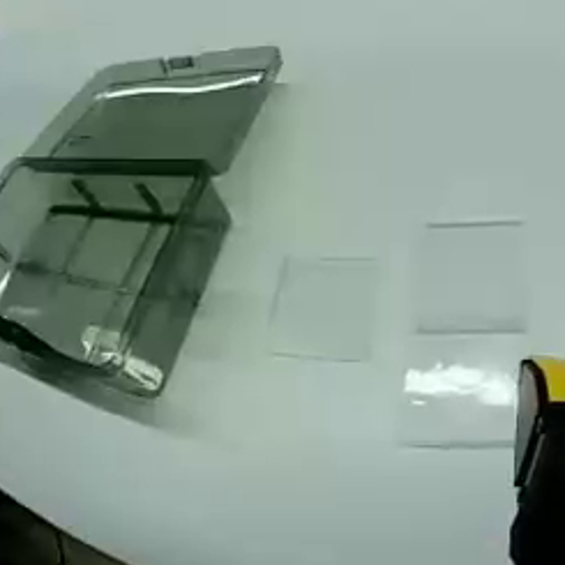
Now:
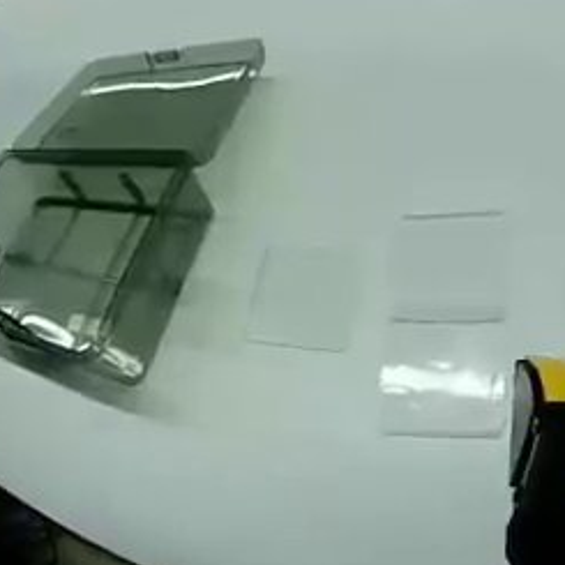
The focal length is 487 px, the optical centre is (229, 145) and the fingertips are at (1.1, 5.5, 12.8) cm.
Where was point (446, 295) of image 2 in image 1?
[466, 305]
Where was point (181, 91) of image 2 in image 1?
[196, 95]
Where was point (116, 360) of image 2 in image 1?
[134, 372]
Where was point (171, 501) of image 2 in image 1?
[188, 513]
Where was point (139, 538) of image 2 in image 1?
[150, 548]
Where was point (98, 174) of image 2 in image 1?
[112, 182]
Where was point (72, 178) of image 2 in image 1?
[86, 187]
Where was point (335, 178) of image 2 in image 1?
[354, 186]
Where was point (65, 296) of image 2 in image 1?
[81, 306]
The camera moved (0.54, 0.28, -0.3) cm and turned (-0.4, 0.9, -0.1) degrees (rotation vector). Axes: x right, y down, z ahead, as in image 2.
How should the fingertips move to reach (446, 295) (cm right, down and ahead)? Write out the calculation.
In image 1: (466, 305)
Lens distortion: too large to triangulate
Depth ≈ 19.2 cm
Right of the camera ≈ 9.5 cm
Down from the camera ≈ 6.6 cm
Offset = (right, down, depth) - fingertips = (9.5, 6.6, 19.2) - (1.1, 5.5, 12.8) = (8.4, 1.1, 6.4) cm
Is that point where the fingertips would close? no
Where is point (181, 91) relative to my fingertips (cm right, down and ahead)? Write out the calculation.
In image 1: (196, 95)
Lens distortion: small
Without the rotation = (196, 95) rotated by (0.4, -0.9, 0.1) degrees = (188, 91)
Disparity in x = 188 - 181 = 7 px, too small to triangulate
Depth ≈ 34.0 cm
Right of the camera = (x - centre x) * depth / focal length = (181 - 229) * 34.0 / 487 = -3.4 cm
Down from the camera = (y - centre y) * depth / focal length = (91 - 145) * 34.0 / 487 = -3.8 cm
Offset = (right, down, depth) - fingertips = (-3.4, -3.8, 34.0) - (1.1, 5.5, 12.8) = (-4.5, -9.3, 21.2) cm
Is that point where the fingertips would close? no
